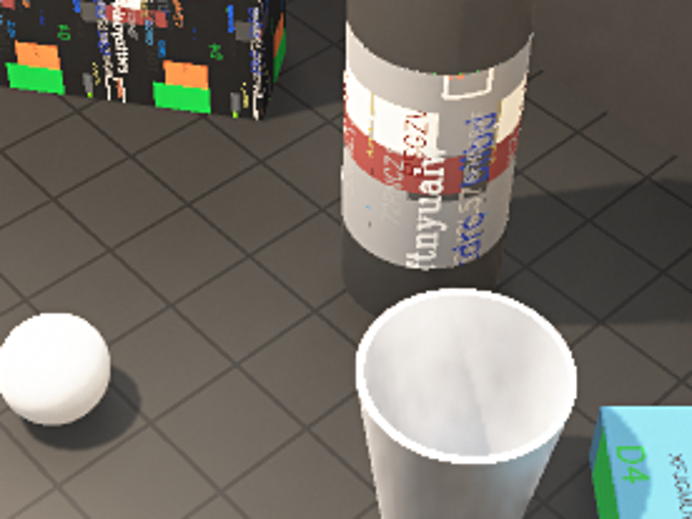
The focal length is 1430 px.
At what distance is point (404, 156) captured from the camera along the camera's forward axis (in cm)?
58.5

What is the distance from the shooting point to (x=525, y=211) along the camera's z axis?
0.713 meters

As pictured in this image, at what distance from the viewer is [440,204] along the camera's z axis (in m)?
0.601

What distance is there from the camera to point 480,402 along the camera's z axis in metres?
0.588

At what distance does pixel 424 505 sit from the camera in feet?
1.755

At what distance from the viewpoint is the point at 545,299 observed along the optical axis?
2.208 ft

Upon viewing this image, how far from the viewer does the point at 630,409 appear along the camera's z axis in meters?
0.585

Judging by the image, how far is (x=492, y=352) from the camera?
1.871ft

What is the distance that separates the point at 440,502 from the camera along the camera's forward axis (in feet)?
1.736
